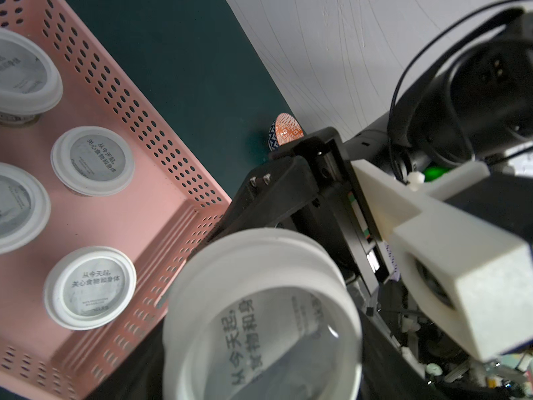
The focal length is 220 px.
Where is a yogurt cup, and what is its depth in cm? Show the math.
Pixel: (92, 157)
Edges: (92, 126), (92, 196)
Apparent span = 196 - 126 = 70 px
Physical span ≈ 6.8 cm
Distance = focal length × physical span / apparent span = 220 × 6.8 / 70 = 21.4 cm
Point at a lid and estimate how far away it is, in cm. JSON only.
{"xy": [3, 71], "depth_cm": 19.6}
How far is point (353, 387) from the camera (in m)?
0.073
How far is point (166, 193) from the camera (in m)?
0.351
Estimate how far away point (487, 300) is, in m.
0.064
